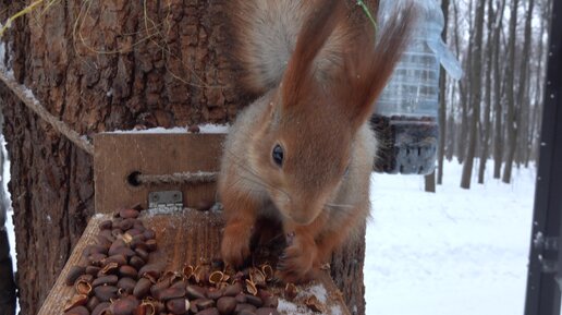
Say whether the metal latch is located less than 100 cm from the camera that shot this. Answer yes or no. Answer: Yes.
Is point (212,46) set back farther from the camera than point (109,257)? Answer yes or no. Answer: Yes.
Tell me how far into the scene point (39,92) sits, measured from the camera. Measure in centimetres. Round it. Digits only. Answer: 74
